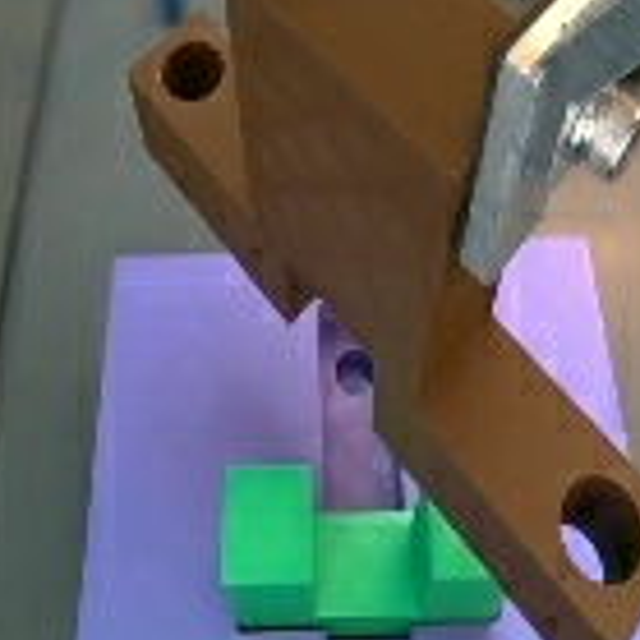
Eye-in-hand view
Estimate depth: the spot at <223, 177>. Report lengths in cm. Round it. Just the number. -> 23
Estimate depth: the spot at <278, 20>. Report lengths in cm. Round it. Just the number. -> 15
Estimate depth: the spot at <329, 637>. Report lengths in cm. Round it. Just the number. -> 31
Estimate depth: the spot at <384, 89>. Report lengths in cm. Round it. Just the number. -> 14
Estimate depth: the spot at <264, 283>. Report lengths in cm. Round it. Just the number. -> 24
